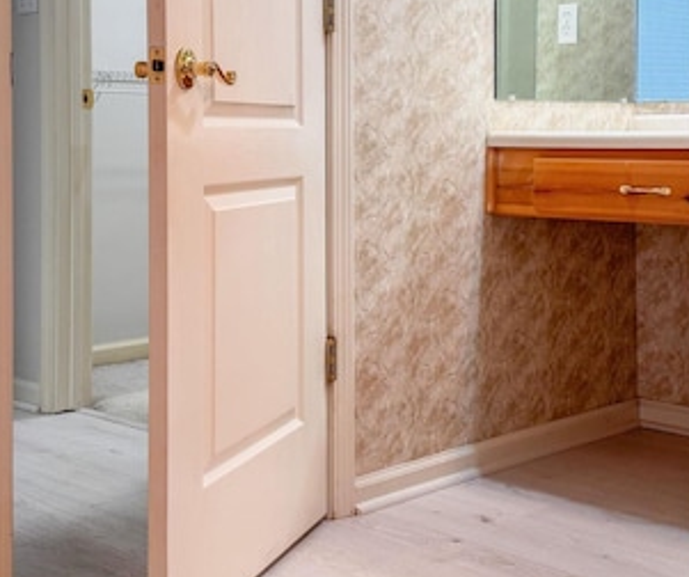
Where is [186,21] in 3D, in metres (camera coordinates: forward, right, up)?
(1.70, -0.23, 0.39)

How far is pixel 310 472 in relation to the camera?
89.2 inches

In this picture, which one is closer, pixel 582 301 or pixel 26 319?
pixel 582 301

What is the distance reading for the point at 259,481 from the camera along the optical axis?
2.03 meters

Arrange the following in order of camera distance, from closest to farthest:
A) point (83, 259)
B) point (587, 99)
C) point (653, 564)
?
point (653, 564), point (587, 99), point (83, 259)

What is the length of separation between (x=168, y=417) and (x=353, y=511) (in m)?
0.78

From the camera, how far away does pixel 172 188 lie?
1689 mm

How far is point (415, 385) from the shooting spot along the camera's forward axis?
8.25ft

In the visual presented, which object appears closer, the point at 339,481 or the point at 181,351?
the point at 181,351

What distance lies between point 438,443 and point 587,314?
59 centimetres

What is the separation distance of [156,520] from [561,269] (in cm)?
140

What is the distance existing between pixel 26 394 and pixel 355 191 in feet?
5.18

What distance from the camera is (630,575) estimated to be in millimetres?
1994

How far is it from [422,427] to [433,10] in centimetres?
90

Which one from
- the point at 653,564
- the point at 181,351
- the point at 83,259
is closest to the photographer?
the point at 181,351

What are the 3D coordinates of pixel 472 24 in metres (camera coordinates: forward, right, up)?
(2.57, 0.29, 0.60)

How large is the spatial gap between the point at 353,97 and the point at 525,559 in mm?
945

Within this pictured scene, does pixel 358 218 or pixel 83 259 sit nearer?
pixel 358 218

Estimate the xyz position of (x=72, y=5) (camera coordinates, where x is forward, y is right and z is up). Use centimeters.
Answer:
(333, -76, 80)

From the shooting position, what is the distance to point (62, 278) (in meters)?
3.40

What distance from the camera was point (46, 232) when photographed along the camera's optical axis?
3.39 meters

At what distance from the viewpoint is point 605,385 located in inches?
117

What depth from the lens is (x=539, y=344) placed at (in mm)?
2787
